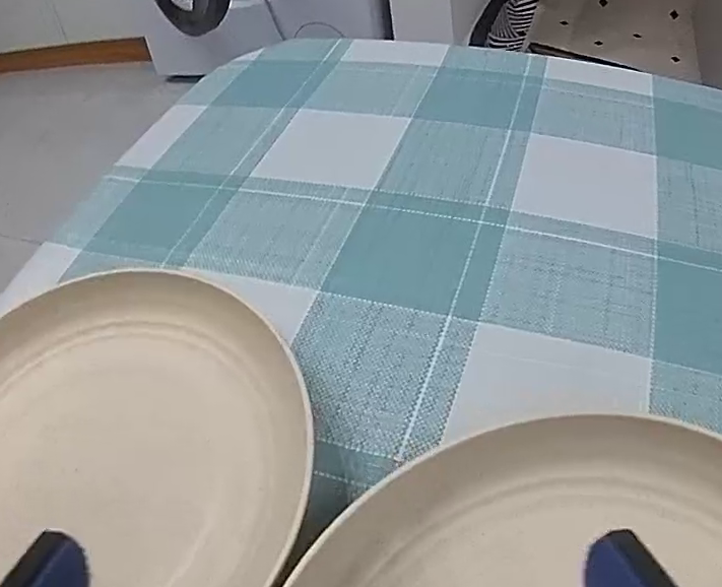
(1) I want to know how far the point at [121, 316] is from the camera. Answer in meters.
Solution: 0.274
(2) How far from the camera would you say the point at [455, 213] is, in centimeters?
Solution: 31.5
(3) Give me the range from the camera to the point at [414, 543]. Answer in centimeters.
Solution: 18.1
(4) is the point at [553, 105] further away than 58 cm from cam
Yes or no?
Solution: no
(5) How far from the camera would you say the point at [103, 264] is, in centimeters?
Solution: 32.5
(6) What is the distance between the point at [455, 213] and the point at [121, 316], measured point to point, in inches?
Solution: 6.8
